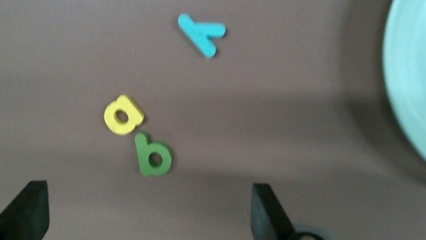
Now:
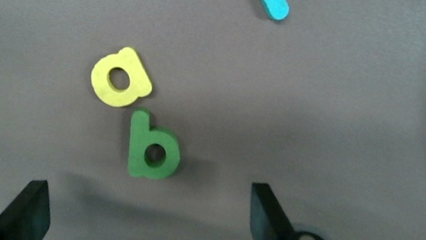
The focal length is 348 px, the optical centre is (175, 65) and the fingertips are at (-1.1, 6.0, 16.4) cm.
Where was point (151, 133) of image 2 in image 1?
[149, 146]
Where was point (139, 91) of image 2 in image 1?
[135, 121]
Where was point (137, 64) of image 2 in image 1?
[130, 104]
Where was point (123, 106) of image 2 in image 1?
[128, 132]
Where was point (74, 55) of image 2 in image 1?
[91, 107]
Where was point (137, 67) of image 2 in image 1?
[130, 107]
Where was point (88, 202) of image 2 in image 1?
[120, 198]
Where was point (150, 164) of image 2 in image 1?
[153, 166]
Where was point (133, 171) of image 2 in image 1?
[144, 172]
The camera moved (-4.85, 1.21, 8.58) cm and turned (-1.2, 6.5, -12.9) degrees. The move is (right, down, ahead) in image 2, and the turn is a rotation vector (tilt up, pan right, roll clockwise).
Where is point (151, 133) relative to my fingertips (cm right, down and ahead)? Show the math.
Match in image 1: (149, 146)
Lens distortion: small
With the camera's turn undone = (149, 146) rotated by (1.2, -6.5, 12.9) degrees = (92, 127)
Parallax in x = 92 - 151 = -59 px
Pixels from centre = 92 - 175 = -83 px
Depth = (focal length * move right - pixels from centre * move ahead) / parallax = (348 * (-4.85) - (-83) * 8.58) / (-59) = (-1687.8 - (-712.14)) / (-59) = -975.66 / (-59) = 16.5 cm
Right of the camera = (x - centre x) * depth / focal length = (151 - 175) * 16.5 / 348 = -1.1 cm
Down from the camera = (y - centre y) * depth / focal length = (133 - 65) * 16.5 / 348 = 3.2 cm
Offset = (right, down, depth) - fingertips = (-1.1, 3.2, 16.5) - (-1.1, 6.0, 16.4) = (0.0, -2.8, 0.1) cm
Would closing now pinch that exact spot? no
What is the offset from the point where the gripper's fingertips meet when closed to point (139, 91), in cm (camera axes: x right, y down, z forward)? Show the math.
Match in image 1: (135, 121)
Lens distortion: small
With the camera's turn undone = (135, 121) rotated by (1.2, -6.5, 12.9) degrees = (84, 100)
Parallax in x = 84 - 139 = -55 px
Pixels from centre = 84 - 175 = -91 px
Depth = (focal length * move right - pixels from centre * move ahead) / parallax = (348 * (-4.85) - (-91) * 8.58) / (-55) = (-1687.8 - (-780.78)) / (-55) = -907.02 / (-55) = 16.5 cm
Right of the camera = (x - centre x) * depth / focal length = (139 - 175) * 16.5 / 348 = -1.7 cm
Down from the camera = (y - centre y) * depth / focal length = (91 - 65) * 16.5 / 348 = 1.2 cm
Offset = (right, down, depth) - fingertips = (-1.7, 1.2, 16.5) - (-1.1, 6.0, 16.4) = (-0.6, -4.8, 0.1) cm
Would closing now pinch that exact spot? no
